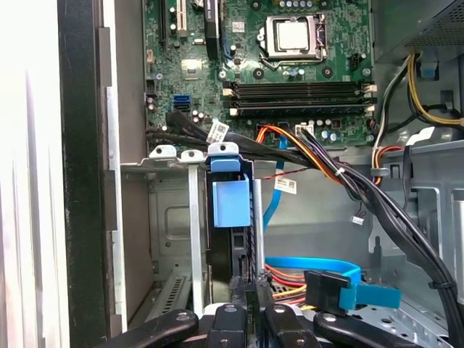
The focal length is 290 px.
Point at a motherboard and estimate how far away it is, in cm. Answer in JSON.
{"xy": [249, 64], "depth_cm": 30.6}
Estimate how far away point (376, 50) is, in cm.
31.7
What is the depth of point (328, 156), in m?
0.257
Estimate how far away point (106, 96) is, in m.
0.151
